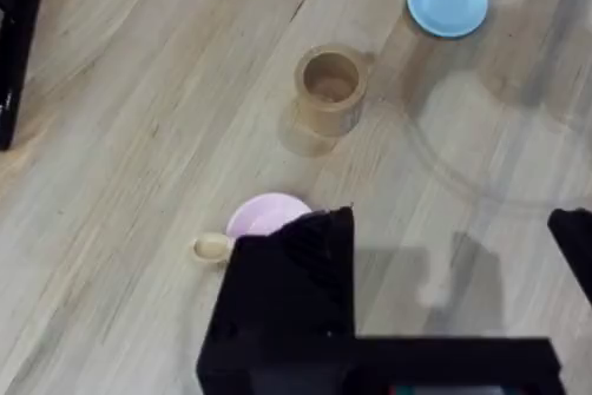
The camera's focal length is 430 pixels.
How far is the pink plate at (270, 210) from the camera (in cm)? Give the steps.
Physical span ≈ 6.3 cm
Edges: (226, 233), (296, 198)
Apparent span = sqrt((296 - 226)^2 + (233 - 198)^2) = 78 px
Distance = focal length * physical span / apparent span = 430 * 6.3 / 78 = 34.7 cm
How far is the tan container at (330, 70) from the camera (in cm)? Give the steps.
Physical span ≈ 7.6 cm
Edges: (331, 45), (331, 136)
Apparent span = 136 - 45 = 91 px
Distance = focal length * physical span / apparent span = 430 * 7.6 / 91 = 35.9 cm
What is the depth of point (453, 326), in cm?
35.9
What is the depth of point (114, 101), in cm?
38.3
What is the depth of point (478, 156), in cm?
39.3
